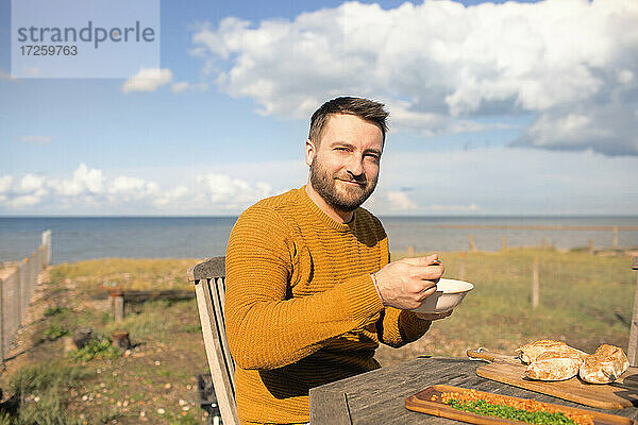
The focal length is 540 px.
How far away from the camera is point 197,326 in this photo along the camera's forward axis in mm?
7863

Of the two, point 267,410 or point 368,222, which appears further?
point 368,222

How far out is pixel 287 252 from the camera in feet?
6.37

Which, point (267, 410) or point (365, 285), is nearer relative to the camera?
point (365, 285)

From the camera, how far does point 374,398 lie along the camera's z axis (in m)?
1.55

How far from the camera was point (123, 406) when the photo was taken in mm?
4895

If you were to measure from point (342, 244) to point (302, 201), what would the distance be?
0.24 meters

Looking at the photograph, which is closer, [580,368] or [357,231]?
[580,368]

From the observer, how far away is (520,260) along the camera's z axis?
66.9ft

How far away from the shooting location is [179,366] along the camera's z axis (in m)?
6.14

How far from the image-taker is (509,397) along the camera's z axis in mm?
1553

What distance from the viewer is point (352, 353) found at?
86.6 inches

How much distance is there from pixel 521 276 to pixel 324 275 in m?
14.1

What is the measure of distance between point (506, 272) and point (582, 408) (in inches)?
601

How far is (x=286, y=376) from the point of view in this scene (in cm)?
204

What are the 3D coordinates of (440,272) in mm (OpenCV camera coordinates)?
(339, 167, 1515)

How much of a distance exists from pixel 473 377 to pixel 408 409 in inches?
18.3

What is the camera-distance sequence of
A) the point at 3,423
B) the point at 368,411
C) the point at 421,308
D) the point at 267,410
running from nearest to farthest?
the point at 368,411 → the point at 421,308 → the point at 267,410 → the point at 3,423

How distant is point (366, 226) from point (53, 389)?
398cm

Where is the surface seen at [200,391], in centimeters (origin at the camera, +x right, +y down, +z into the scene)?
(-86, 130, 393)

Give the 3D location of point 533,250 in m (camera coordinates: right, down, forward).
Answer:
(10.51, 1.85, 26.66)

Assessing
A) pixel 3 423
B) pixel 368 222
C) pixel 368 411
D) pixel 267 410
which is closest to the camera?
pixel 368 411

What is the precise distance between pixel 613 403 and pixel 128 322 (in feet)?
24.6
